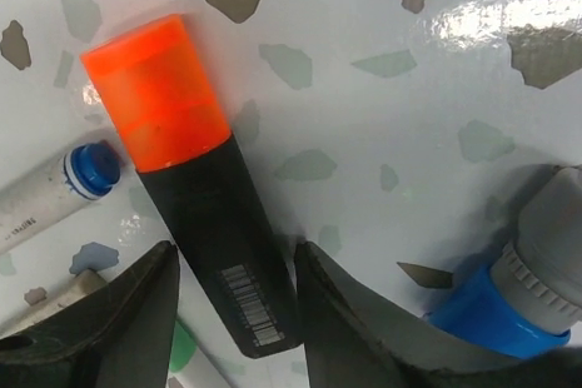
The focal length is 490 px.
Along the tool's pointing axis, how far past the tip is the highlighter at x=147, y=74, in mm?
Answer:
11
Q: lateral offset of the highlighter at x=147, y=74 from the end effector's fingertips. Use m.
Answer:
left by 0.020
